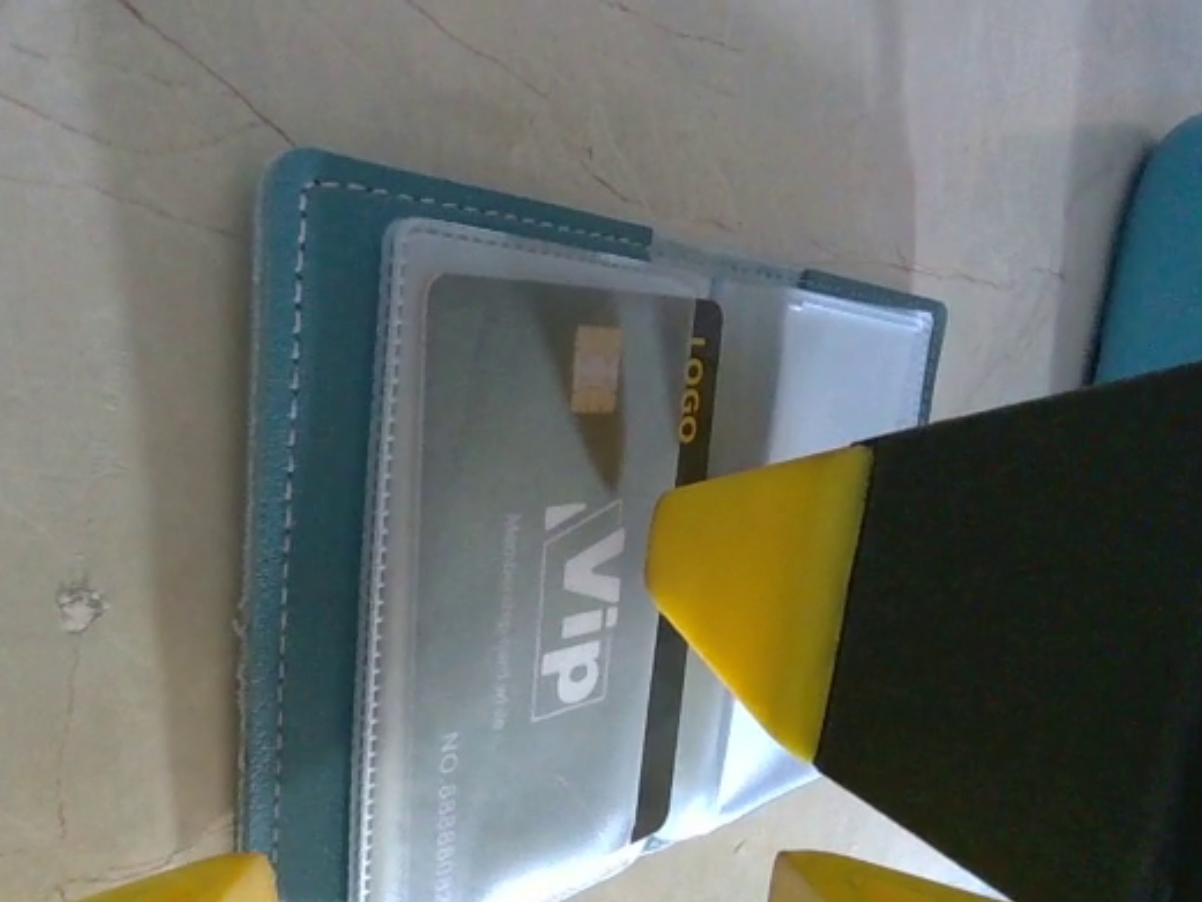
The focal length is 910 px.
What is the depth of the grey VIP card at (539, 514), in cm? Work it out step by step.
Actual size ≈ 8.0 cm
Edge pixels: (502, 895), (562, 287)
Apparent size = √((562 - 502)² + (895 - 287)²) = 611 px
Depth = focal length · actual size / apparent size = 910 · 8.0 / 611 = 11.9 cm
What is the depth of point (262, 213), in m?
0.092
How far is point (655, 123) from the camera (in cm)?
13.1
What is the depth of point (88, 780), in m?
0.094
